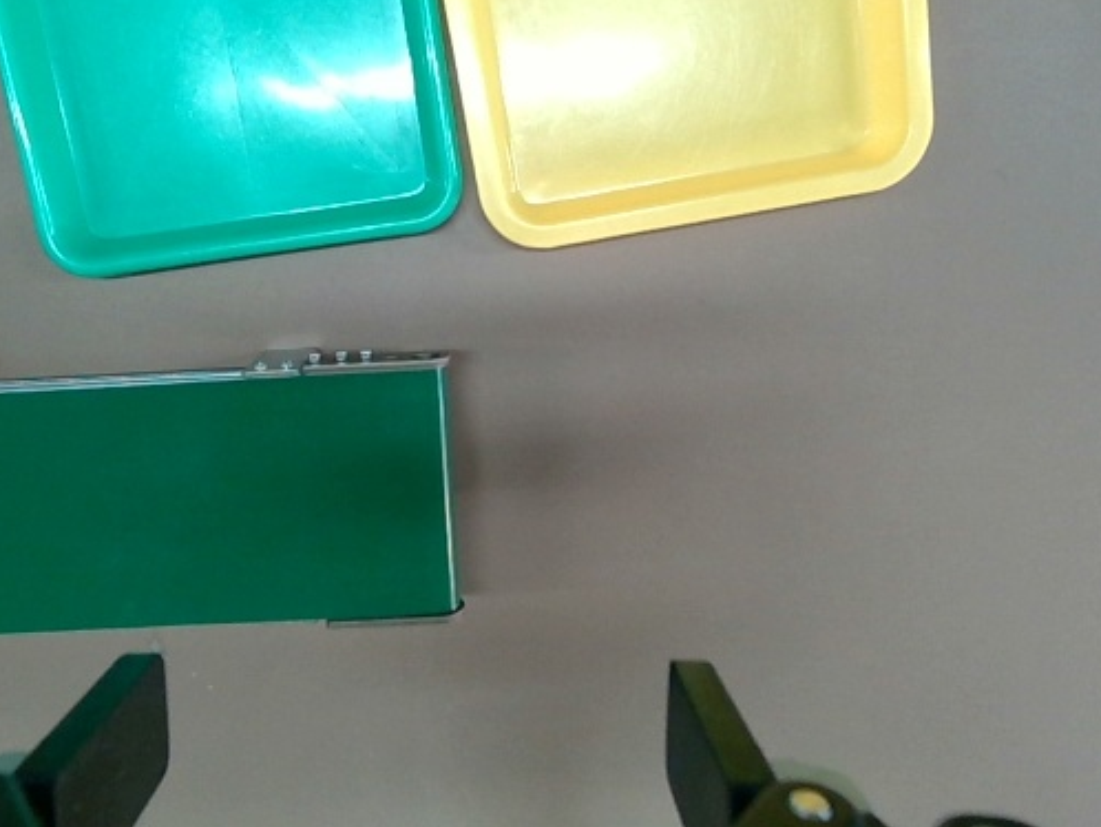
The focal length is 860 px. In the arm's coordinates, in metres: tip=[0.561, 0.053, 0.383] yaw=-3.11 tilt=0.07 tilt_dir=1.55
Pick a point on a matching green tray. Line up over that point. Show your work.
Matching green tray: at (213, 36)
Spot straight below the gripper: (459, 350)
Error right in the image ≈ -0.142 m
Error up in the image ≈ 0.190 m
Image right, in the arm's axes = (cos(yaw), sin(yaw)) = (cos(-3.11), sin(-3.11)) = (-1.000, -0.032)
Image up, in the arm's axes = (-sin(yaw), cos(yaw)) = (0.032, -1.000)
Move = error right * image right + error up * image up = -0.142 * (-1.000, -0.032) + 0.190 * (0.032, -1.000) = (0.148, -0.185) m
Goal = tip + move = (0.561, 0.053) + (0.148, -0.185) = (0.709, -0.132) m
Length of the move = sqrt(0.148^2 + (-0.185)^2) = 0.237 m
Already lined up (within 0.02 m)? 0.237 >= 0.02, so no
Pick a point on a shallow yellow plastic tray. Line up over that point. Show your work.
Shallow yellow plastic tray: at (688, 27)
Spot straight below the gripper: (459, 350)
Error right in the image ≈ 0.136 m
Error up in the image ≈ 0.192 m
Image right, in the arm's axes = (cos(yaw), sin(yaw)) = (cos(-3.11), sin(-3.11)) = (-1.000, -0.032)
Image up, in the arm's axes = (-sin(yaw), cos(yaw)) = (0.032, -1.000)
Move = error right * image right + error up * image up = 0.136 * (-1.000, -0.032) + 0.192 * (0.032, -1.000) = (-0.130, -0.196) m
Goal = tip + move = (0.561, 0.053) + (-0.130, -0.196) = (0.431, -0.143) m
Length of the move = sqrt((-0.130)^2 + (-0.196)^2) = 0.235 m
Already lined up (within 0.02 m)? 0.235 >= 0.02, so no
